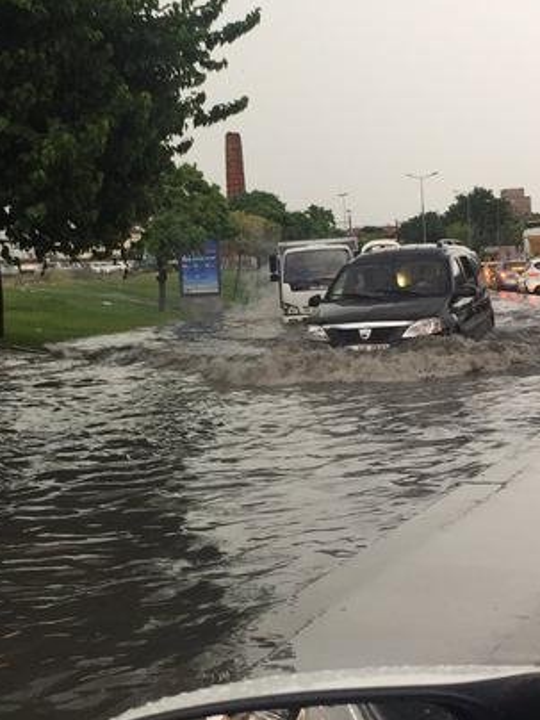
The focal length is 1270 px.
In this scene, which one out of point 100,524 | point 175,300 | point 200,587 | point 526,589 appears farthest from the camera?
point 175,300

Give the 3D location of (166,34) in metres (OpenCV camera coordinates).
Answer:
(-1.58, -4.95, 19.36)

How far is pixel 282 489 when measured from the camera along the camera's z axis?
8.20 metres

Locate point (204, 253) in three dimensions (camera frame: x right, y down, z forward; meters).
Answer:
(-2.36, -3.79, 45.42)

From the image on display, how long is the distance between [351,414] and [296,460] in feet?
9.25

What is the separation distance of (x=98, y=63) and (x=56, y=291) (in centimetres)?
3410

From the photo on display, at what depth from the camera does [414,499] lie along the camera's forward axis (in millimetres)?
7569

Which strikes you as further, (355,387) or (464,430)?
(355,387)

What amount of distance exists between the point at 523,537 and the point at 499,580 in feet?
2.71

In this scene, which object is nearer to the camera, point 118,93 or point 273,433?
point 273,433

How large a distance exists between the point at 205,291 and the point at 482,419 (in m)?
34.3

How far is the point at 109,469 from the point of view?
9.23 metres

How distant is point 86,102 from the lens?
60.6 ft

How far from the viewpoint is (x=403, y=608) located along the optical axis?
460cm

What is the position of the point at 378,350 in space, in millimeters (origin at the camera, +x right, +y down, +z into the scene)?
(1316, -118, 15460)

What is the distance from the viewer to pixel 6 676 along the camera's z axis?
448 centimetres

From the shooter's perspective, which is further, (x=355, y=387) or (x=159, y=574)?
(x=355, y=387)

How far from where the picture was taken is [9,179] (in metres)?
18.3

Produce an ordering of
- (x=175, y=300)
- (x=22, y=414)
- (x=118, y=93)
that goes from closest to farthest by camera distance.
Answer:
(x=22, y=414) → (x=118, y=93) → (x=175, y=300)

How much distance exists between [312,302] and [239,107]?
3.90 meters

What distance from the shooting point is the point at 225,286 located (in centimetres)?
6487

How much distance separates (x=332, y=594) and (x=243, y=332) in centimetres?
2167

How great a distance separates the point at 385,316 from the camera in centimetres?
1572
